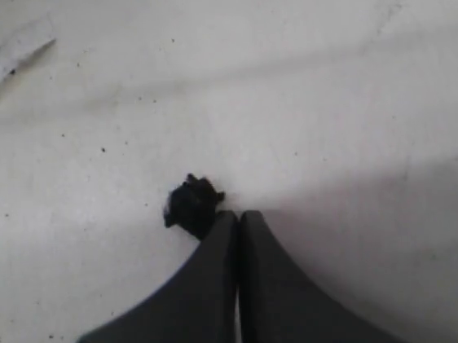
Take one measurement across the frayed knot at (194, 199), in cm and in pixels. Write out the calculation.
Physical span ≈ 1.8 cm
Edges: (183, 228), (204, 176)
Span in pixels = √((204 − 183)² + (228 − 176)²) = 56 px
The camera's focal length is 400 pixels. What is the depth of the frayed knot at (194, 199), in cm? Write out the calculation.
Depth = focal length × physical span ÷ span in pixels = 400 × 1.8 ÷ 56 = 12.9 cm
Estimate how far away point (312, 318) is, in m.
0.065
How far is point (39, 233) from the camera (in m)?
0.131
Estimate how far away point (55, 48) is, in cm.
14.3
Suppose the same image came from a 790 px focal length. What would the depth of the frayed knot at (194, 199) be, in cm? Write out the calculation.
Depth = focal length × physical span ÷ span in pixels = 790 × 1.8 ÷ 56 = 25.4 cm
